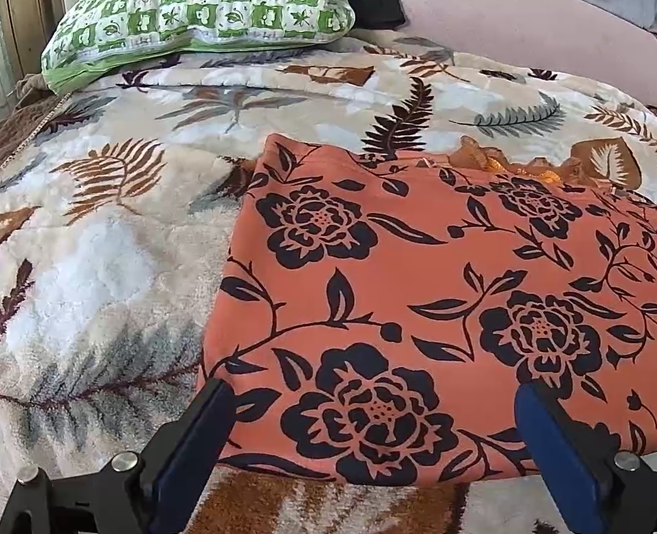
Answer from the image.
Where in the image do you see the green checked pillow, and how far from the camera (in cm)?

(202,10), 42.4 centimeters

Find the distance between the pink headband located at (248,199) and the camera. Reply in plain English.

This photo doesn't show any pink headband.

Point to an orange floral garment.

(467,300)

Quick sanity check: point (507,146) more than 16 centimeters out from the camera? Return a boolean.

True

